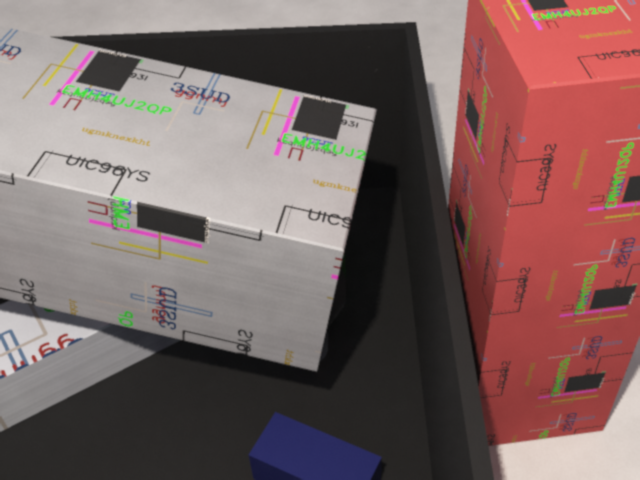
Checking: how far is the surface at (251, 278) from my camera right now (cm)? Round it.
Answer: Around 33 centimetres.
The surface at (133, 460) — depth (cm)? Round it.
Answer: The depth is 40 centimetres.
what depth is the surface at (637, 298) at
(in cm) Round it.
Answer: It's about 33 centimetres away.
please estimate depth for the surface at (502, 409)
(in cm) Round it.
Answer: About 37 centimetres from the camera.
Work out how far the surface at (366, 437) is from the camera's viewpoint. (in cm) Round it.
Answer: Somewhere near 40 centimetres.
